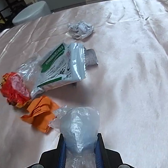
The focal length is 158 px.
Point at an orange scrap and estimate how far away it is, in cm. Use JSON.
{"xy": [41, 114], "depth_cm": 19.2}
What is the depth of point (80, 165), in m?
0.124
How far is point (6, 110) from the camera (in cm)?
24.5
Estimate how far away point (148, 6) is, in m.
0.306
